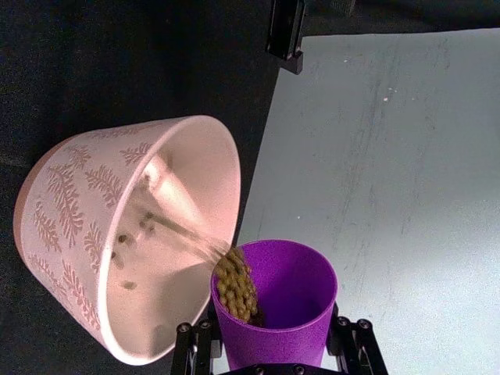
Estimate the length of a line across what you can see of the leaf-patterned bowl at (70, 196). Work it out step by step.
Physical size ~ 12.1 cm
Edges: (60, 302), (226, 127)
Apparent size = sqrt((226 - 60)**2 + (302 - 127)**2) = 241 px
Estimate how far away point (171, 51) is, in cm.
24.3
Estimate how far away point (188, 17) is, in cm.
25.4
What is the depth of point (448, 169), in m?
0.674
